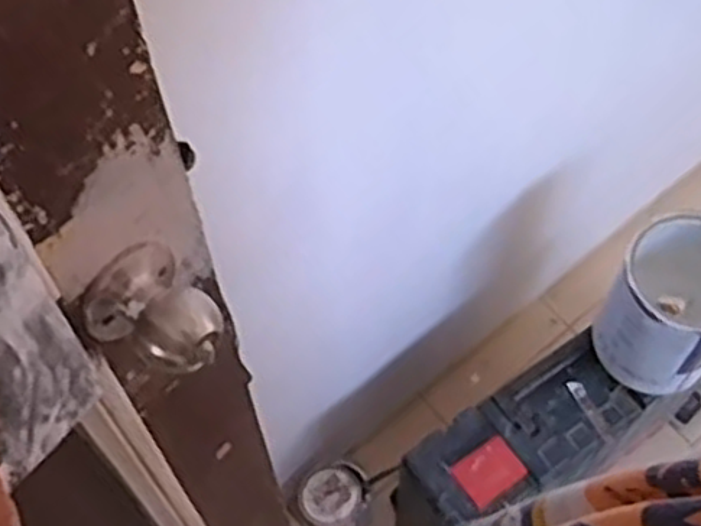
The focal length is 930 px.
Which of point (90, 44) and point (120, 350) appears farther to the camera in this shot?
point (120, 350)

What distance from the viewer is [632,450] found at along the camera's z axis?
1.726m

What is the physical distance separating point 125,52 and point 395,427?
1317mm

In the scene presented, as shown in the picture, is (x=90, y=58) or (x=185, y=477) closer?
(x=90, y=58)

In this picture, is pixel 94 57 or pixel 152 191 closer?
pixel 94 57

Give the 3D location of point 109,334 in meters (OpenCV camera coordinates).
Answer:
(-0.144, 0.044, 0.570)

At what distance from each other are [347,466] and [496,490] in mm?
369

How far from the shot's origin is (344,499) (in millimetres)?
1492

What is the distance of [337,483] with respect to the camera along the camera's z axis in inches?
59.04

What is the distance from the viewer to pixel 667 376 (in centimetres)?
124.9

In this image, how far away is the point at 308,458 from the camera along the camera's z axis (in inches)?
63.30

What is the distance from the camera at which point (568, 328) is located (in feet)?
6.088

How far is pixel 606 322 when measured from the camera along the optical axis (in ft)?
4.199

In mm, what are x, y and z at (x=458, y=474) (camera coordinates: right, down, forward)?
(147, 287, 1237)

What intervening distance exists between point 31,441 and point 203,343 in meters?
0.115

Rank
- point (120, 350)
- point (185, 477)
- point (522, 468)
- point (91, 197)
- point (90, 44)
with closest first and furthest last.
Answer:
1. point (90, 44)
2. point (91, 197)
3. point (120, 350)
4. point (185, 477)
5. point (522, 468)

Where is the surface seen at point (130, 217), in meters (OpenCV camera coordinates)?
(-0.120, -0.024, 0.526)

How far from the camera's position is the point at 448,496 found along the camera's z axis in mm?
1212

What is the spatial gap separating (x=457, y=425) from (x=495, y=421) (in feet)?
0.179

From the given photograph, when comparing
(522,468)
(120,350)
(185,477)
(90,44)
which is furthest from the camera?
(522,468)

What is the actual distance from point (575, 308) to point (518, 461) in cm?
70.1

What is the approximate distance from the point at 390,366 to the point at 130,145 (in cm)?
128.6

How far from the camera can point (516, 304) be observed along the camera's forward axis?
184.7 centimetres
